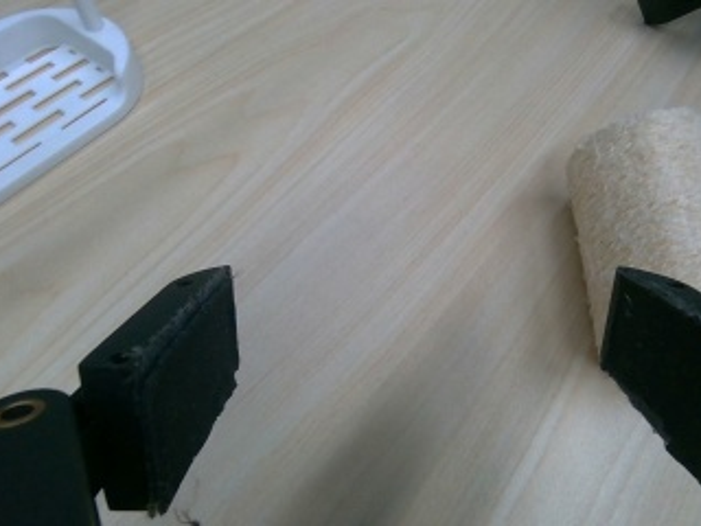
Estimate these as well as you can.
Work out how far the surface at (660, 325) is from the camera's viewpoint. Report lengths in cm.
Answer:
About 7.8 centimeters
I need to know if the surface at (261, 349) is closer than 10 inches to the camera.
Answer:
Yes
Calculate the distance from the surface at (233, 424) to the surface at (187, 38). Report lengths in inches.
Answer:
About 7.1 inches
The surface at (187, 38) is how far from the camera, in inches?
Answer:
About 9.1 inches
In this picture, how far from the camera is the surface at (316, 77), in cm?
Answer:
About 22.2 centimeters
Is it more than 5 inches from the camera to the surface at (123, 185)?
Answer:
Yes
